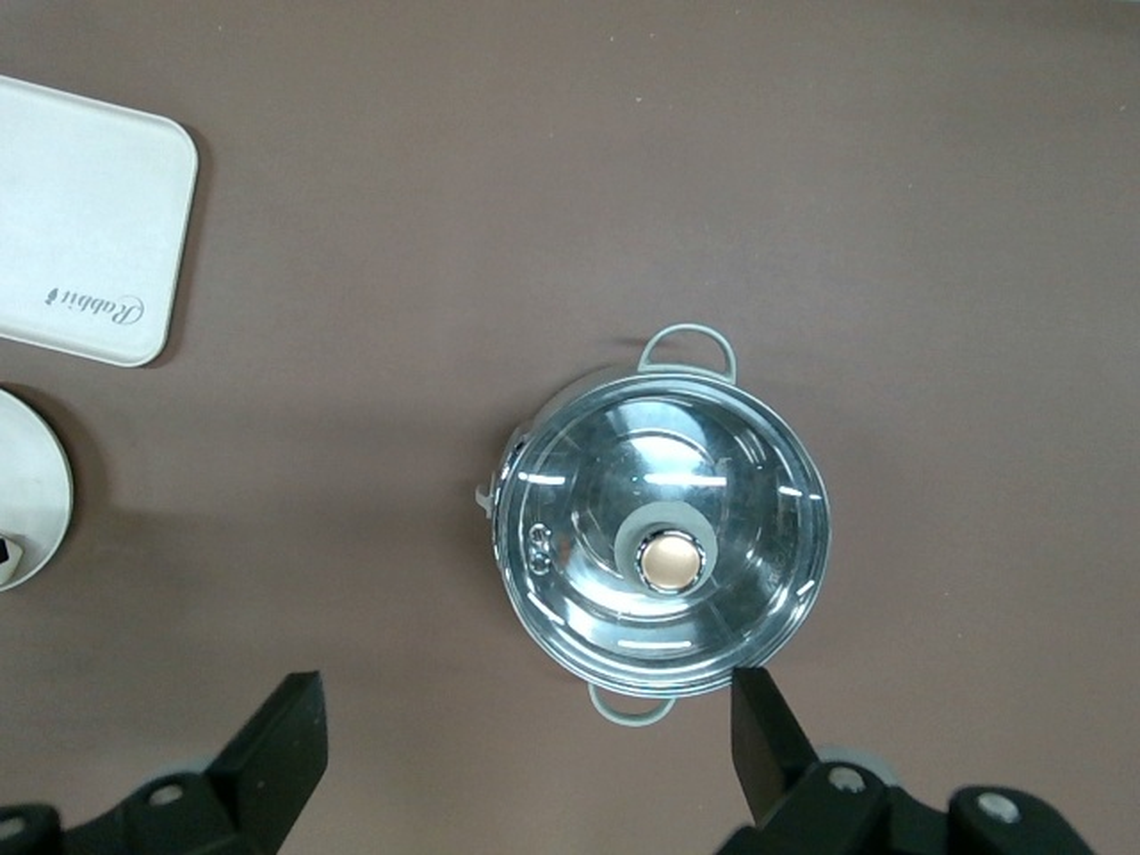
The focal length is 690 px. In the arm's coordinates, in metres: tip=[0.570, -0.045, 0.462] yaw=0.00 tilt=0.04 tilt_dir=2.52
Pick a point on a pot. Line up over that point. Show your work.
Pot: pixel (654, 506)
Where the gripper would land: (573, 459)
Error right in the picture ≈ 0.058 m
Error up in the picture ≈ -0.020 m
Picture right, in the arm's axes = (cos(yaw), sin(yaw)) = (cos(0.00), sin(0.00)) = (1.000, 0.000)
Picture up, in the arm's axes = (-sin(yaw), cos(yaw)) = (0.000, 1.000)
Move = error right · picture right + error up · picture up = 0.058 · (1.000, 0.000) + (-0.020) · (0.000, 1.000) = (0.058, -0.020) m
Target = tip + move = (0.570, -0.045) + (0.058, -0.020) = (0.628, -0.065) m
Distance to move = √(0.058² + (-0.020)²) = 0.061 m
Lined up already (within 0.02 m)? 0.061 ≥ 0.02, so no
